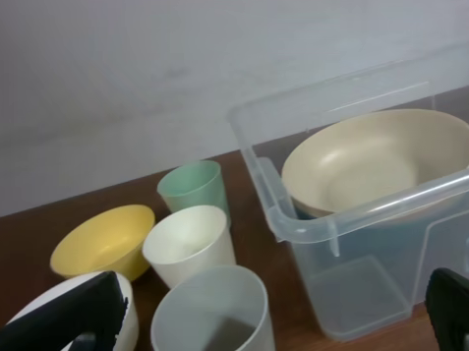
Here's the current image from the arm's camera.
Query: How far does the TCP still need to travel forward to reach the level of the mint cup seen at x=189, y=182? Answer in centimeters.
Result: 28.2 cm
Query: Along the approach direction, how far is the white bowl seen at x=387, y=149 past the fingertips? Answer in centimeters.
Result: 31.9 cm
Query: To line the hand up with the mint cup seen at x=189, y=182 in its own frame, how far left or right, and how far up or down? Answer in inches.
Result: left: 4.4 in / down: 4.4 in
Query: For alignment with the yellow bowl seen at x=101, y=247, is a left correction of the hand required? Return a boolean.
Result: true
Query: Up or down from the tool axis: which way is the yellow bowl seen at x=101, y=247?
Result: down
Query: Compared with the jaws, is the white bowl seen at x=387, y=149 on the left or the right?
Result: right
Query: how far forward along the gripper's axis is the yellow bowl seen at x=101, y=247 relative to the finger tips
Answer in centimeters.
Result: 25.9 cm
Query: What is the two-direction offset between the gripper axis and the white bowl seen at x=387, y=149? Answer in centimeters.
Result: right: 14.3 cm / down: 8.2 cm
